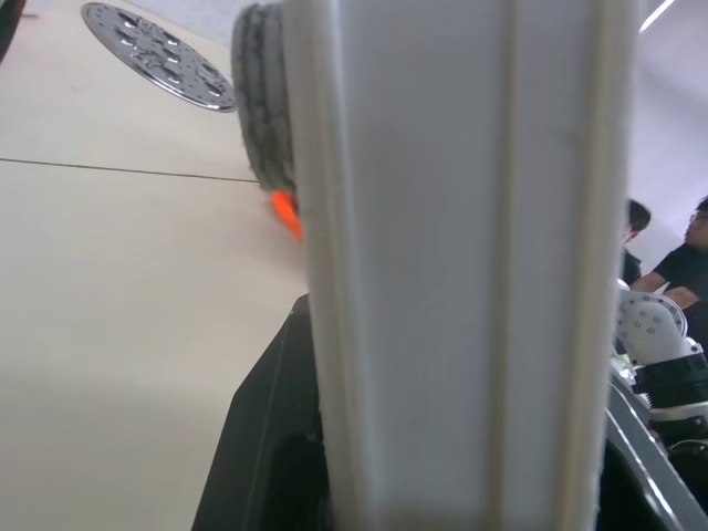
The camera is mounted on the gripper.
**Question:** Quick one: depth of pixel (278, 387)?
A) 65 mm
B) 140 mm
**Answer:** A

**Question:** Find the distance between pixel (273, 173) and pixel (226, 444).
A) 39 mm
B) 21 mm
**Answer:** A

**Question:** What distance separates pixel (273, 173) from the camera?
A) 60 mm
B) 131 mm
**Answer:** A

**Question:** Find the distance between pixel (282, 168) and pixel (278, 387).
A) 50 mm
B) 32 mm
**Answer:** B

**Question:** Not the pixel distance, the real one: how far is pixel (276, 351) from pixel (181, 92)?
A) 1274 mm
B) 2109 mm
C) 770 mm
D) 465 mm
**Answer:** D

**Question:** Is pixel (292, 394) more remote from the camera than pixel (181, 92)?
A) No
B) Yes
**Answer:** A

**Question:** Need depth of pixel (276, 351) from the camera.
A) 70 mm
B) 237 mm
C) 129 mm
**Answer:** A

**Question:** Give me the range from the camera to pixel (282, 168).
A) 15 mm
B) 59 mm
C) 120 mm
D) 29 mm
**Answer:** B

